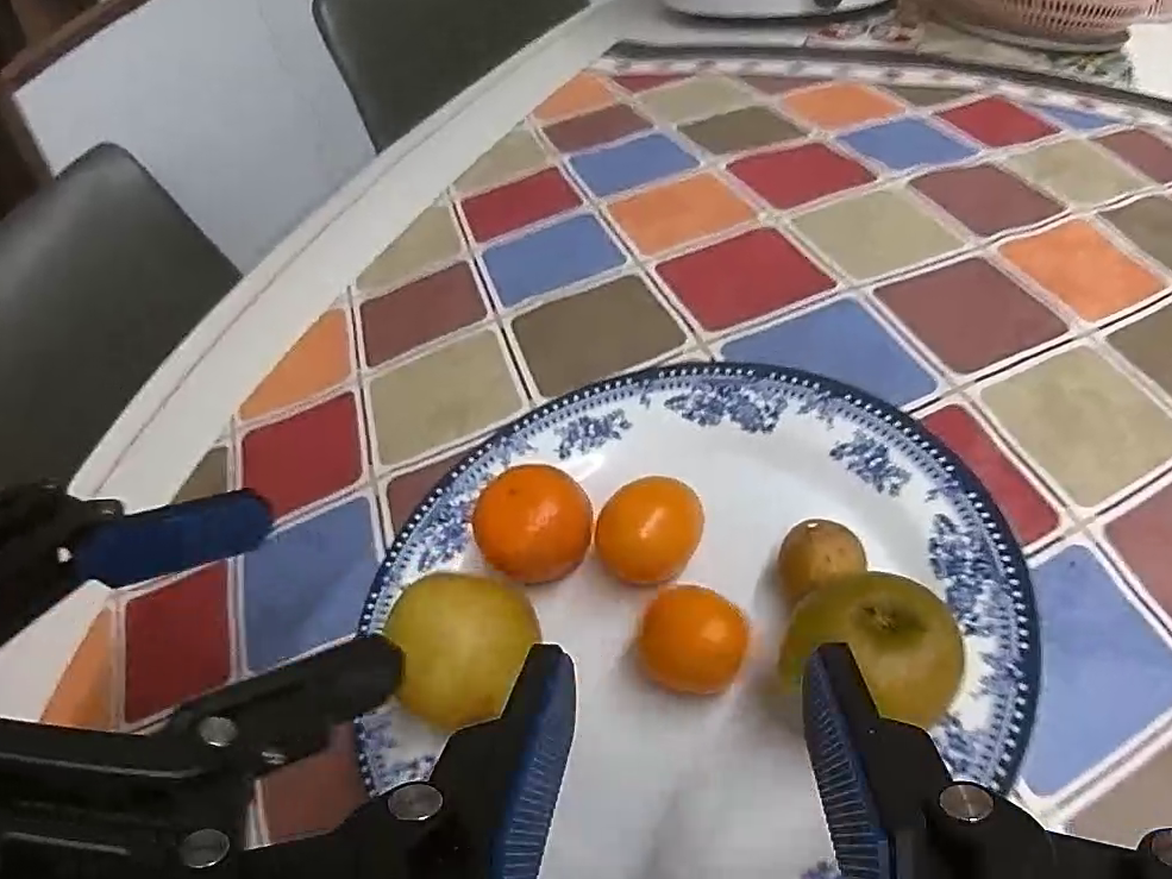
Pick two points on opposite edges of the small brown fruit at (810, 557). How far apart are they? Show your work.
Real span ~ 2.6 cm
Edges: (777, 575), (855, 534)
Span in pixels = sqrt((855 - 777)**2 + (575 - 534)**2) = 88 px
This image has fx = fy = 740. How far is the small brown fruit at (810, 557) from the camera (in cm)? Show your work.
Distance from the camera = focal length * real span / span in pixels = 740 * 2.6 / 88 = 21.9 cm
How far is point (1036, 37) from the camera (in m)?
0.495
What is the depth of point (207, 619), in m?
0.257
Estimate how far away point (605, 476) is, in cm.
26.7
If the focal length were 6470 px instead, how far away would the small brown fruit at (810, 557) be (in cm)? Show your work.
Distance from the camera = focal length * real span / span in pixels = 6470 * 2.6 / 88 = 191.2 cm
